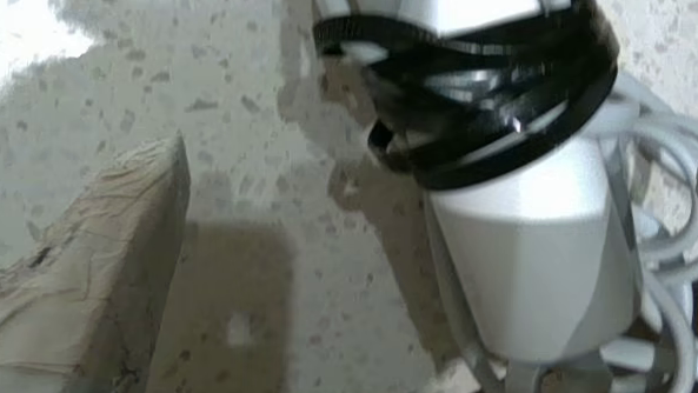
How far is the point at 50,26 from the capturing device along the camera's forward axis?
7.84 inches

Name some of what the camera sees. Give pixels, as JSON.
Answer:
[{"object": "black tie", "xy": [487, 77]}]

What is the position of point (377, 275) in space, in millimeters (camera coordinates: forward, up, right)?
(222, -23, 8)

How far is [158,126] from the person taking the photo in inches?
8.24

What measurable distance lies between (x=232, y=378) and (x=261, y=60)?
88mm

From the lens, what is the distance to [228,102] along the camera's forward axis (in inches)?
8.37

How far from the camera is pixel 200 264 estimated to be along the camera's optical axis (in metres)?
0.22

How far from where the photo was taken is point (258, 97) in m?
0.21

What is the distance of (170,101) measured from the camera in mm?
209

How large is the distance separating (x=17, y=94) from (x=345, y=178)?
0.297 ft

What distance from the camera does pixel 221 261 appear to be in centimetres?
21.8

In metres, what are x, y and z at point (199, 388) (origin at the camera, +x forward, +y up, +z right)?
(0.212, -0.054, -0.041)

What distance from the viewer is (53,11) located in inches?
7.82
